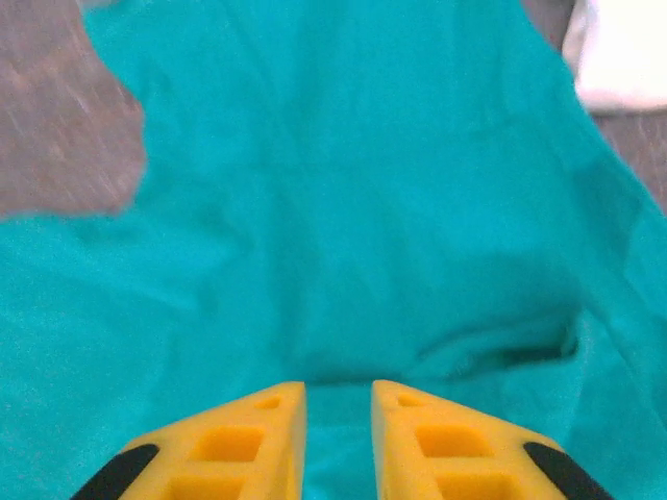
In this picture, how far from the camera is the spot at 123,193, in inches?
~7.4 in
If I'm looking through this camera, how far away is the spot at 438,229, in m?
~0.164 m
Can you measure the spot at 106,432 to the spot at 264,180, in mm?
~138 mm
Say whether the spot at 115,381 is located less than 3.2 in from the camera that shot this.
no
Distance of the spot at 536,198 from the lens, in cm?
~15.7 cm
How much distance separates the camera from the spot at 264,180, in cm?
~17.4 cm
